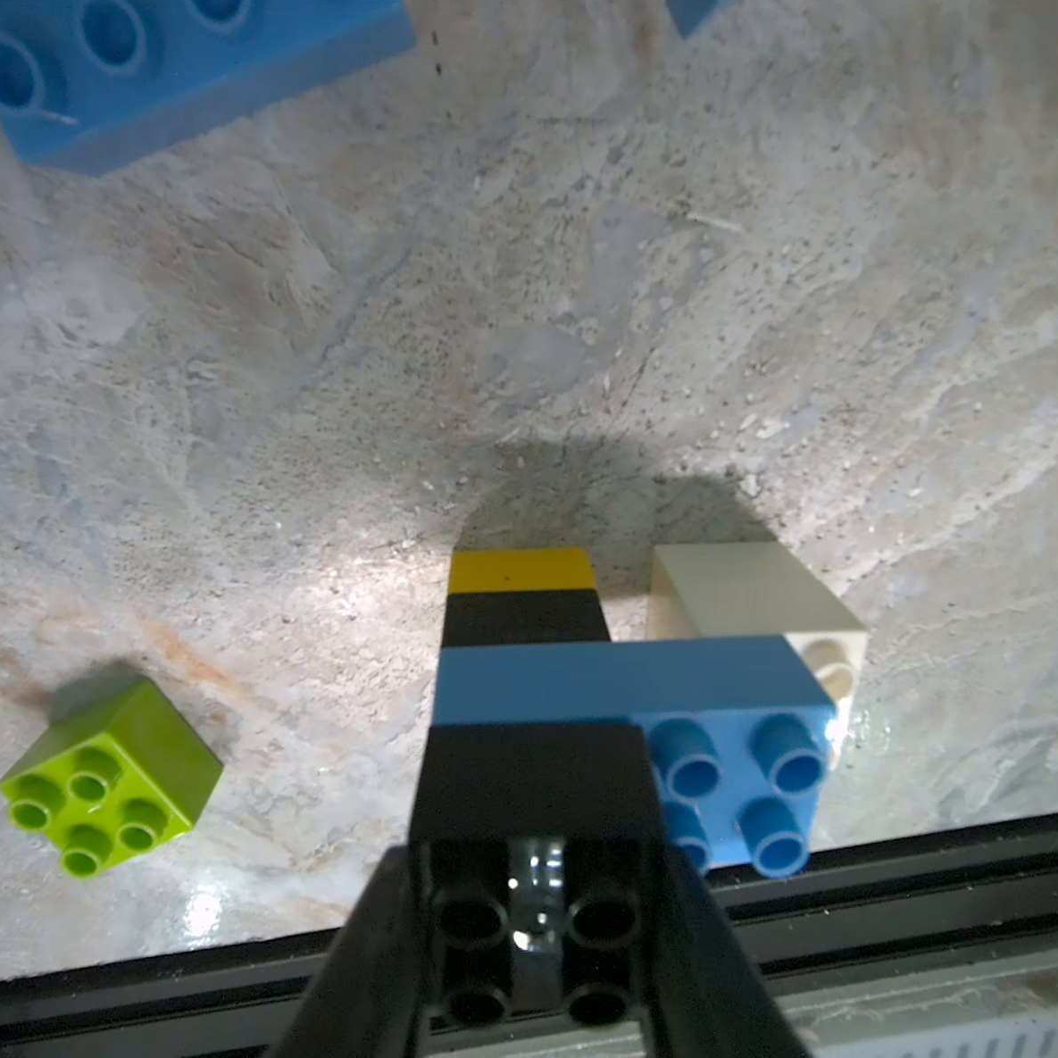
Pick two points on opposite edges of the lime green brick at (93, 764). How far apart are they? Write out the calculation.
Actual size ≈ 3.7 cm
Edge pixels: (57, 721), (159, 844)
Size in the image = √((159 − 57)² + (844 − 721)²) = 160 px
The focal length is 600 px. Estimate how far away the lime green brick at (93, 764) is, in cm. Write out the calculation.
Distance from the camera = focal length × actual size ÷ size in the image = 600 × 3.7 ÷ 160 = 13.9 cm
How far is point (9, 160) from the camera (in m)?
0.106
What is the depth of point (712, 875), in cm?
18.9
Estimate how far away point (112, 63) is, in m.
0.086
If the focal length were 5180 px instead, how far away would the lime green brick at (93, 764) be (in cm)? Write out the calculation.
Distance from the camera = focal length × actual size ÷ size in the image = 5180 × 3.7 ÷ 160 = 119.8 cm
